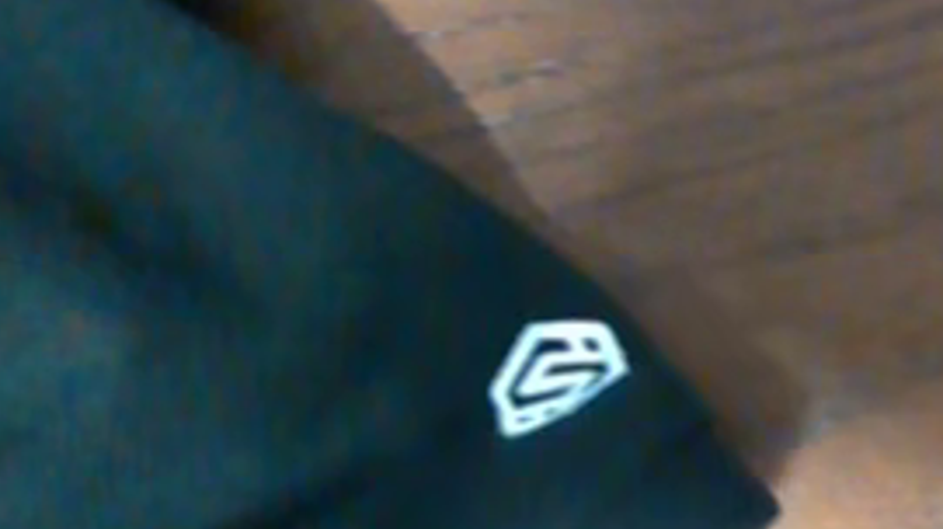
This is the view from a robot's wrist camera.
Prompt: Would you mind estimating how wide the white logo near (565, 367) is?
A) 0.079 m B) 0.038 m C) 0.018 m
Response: C

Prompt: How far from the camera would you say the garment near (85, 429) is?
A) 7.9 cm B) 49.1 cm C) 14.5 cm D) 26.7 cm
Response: C

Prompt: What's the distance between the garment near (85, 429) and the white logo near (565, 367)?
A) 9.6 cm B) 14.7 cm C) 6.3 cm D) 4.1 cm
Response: C

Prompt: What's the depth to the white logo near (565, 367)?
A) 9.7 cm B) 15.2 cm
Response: B

